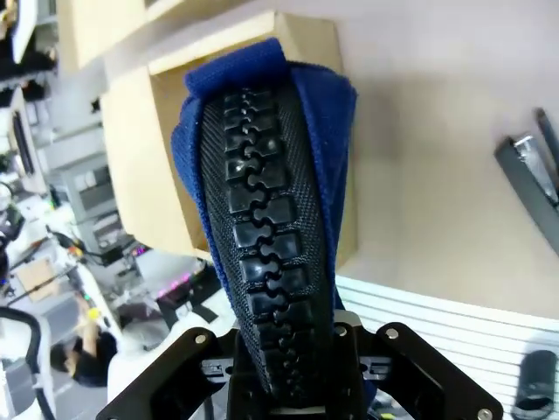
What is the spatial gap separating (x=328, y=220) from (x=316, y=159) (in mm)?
15

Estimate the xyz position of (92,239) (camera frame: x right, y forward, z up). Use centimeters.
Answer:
(-114.5, 171.4, -14.0)

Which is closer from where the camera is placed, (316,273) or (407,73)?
(316,273)

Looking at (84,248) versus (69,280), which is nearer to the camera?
(84,248)

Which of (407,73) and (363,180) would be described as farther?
(363,180)

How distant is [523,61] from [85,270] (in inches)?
88.92

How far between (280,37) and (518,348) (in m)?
0.56

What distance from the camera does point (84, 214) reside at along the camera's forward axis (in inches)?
65.09

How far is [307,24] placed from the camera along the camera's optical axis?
219 mm

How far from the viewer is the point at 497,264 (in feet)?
0.82

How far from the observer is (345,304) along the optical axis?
23.23 inches

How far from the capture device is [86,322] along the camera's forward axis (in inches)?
80.98

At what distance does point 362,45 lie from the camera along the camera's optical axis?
0.25 m

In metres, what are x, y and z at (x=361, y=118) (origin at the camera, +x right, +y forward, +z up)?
(0.076, 0.280, 0.091)

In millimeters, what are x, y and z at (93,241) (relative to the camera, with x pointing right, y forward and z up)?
(-1136, 1720, -156)

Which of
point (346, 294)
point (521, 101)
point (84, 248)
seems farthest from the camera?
point (84, 248)

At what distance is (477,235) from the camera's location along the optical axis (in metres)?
0.25

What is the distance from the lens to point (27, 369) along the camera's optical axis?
0.40 meters

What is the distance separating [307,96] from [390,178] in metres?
0.23

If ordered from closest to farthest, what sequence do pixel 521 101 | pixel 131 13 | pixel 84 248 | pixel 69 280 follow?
1. pixel 521 101
2. pixel 131 13
3. pixel 84 248
4. pixel 69 280

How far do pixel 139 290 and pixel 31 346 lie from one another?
5.601 feet

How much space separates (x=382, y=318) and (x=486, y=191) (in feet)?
1.23

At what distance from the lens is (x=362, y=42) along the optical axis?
0.25 meters
